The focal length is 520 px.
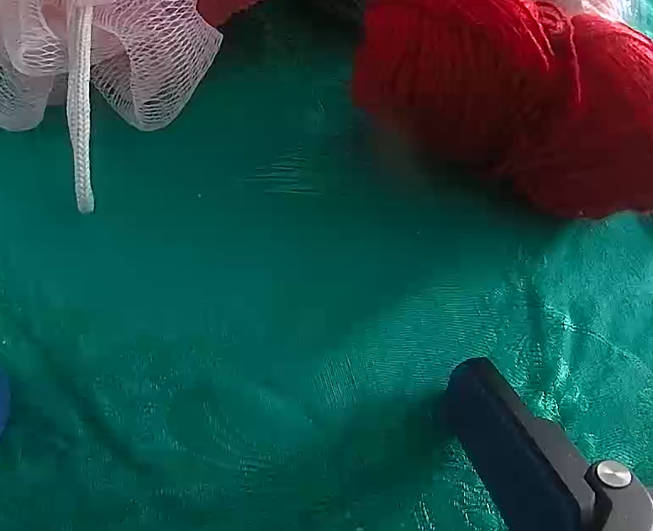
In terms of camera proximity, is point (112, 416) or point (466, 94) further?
point (466, 94)

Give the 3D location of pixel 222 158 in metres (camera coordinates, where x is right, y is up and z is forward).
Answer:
(-0.030, 0.031, 0.146)

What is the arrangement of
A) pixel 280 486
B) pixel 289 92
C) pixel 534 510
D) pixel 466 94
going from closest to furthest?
pixel 534 510 → pixel 280 486 → pixel 466 94 → pixel 289 92

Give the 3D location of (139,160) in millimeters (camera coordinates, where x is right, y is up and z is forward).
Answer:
(-53, 30, 141)

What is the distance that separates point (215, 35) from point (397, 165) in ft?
0.219

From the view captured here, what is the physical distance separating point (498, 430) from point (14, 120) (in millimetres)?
148

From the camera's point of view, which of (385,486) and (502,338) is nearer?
(385,486)

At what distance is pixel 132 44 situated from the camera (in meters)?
0.122

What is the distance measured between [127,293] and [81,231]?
0.024m

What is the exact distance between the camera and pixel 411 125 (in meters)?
0.144

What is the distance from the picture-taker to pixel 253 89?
6.48 inches

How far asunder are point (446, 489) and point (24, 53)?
146 millimetres

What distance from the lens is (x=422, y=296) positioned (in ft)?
0.432

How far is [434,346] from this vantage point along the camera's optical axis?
0.125m

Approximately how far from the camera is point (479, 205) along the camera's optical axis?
15.2 centimetres

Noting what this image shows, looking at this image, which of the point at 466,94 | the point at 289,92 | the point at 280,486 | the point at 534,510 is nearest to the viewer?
the point at 534,510

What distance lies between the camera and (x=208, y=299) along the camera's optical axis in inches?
4.80

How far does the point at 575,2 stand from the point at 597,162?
73 mm

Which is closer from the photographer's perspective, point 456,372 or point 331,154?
point 456,372

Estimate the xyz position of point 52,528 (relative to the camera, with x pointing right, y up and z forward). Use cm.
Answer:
(-5.3, -5.7, 8.7)

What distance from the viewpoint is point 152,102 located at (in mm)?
137

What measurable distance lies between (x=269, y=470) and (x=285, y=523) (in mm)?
12

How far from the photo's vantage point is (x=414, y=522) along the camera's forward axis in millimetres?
102
